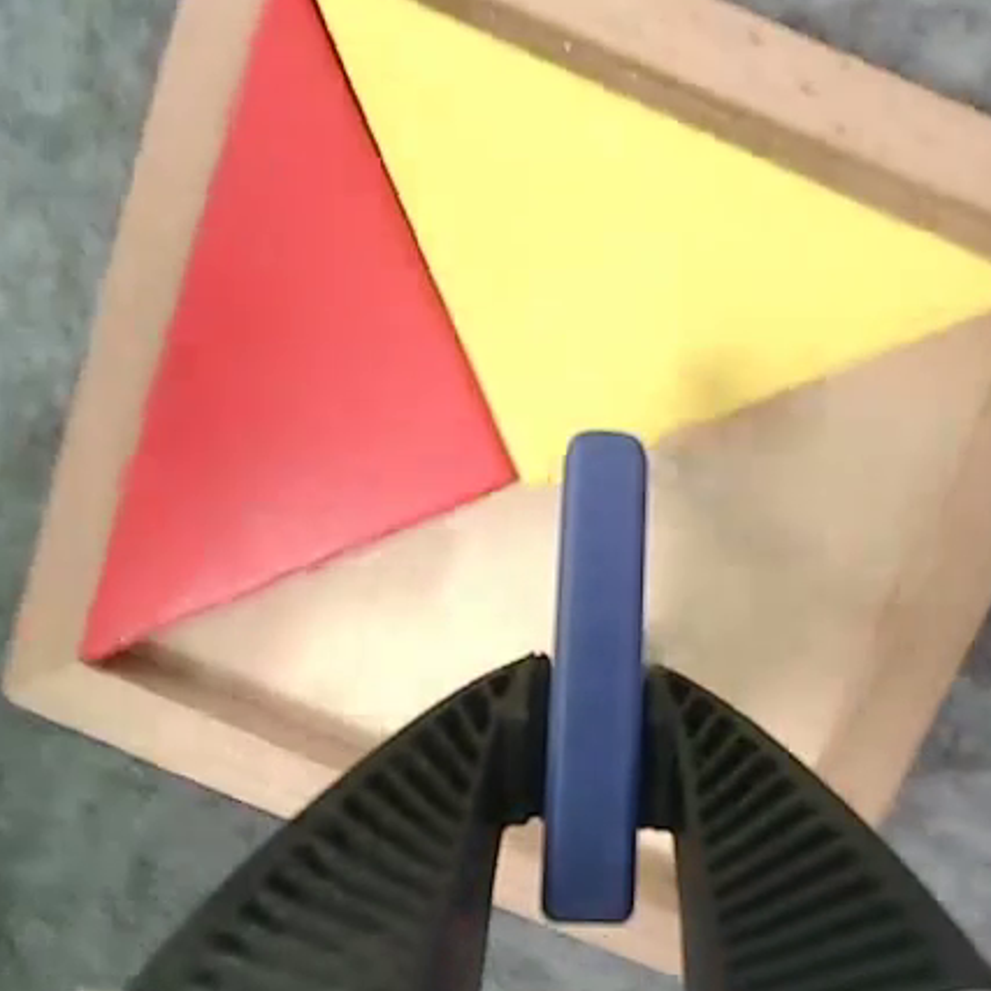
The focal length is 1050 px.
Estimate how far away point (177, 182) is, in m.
0.144
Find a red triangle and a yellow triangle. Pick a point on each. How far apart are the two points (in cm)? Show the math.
Red triangle: at (319, 418), depth ≈ 14.8 cm
Yellow triangle: at (644, 279), depth ≈ 14.1 cm
Difference in the image plane ≈ 4.9 cm
Depth difference = 14.8 - 14.1 = 0.7 cm
Distance = sqrt(difference in the image plane^2 + depth difference^2) = sqrt(4.9^2 + 0.7^2) = 4.9 cm
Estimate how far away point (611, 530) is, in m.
0.116
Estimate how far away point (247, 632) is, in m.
0.163
